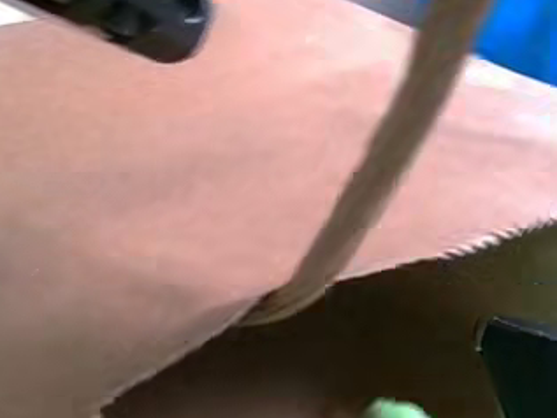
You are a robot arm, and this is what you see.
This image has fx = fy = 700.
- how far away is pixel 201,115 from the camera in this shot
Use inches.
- About 6.3in.
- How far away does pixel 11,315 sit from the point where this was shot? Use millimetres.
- About 99mm.
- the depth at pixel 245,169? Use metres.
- About 0.137m.
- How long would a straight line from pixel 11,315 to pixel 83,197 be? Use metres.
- About 0.035m.
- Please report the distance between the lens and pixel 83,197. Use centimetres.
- About 12.9cm.
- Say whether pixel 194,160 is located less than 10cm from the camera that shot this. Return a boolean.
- False
